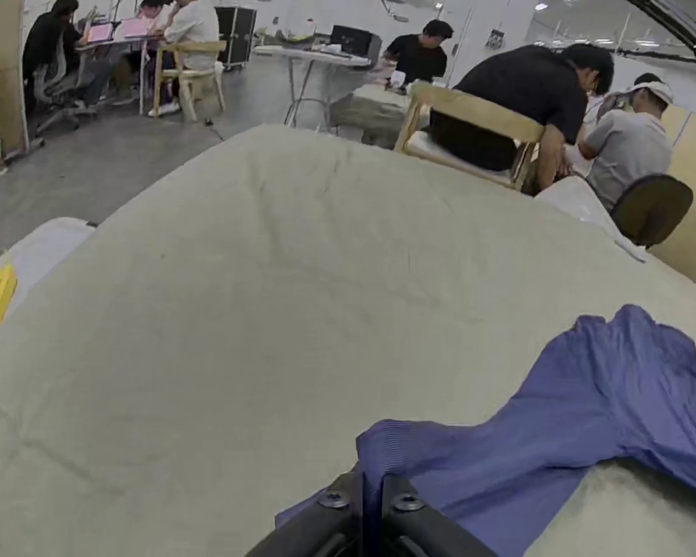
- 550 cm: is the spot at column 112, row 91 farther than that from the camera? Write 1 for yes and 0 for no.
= 0
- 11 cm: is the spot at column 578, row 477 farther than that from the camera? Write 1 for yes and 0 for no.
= 1
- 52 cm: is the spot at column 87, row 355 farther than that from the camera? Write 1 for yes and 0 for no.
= 0
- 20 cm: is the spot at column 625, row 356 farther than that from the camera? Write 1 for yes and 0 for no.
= 1
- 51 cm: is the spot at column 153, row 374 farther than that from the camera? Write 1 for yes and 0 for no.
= 0
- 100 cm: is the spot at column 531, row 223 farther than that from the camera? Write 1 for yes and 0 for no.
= 0
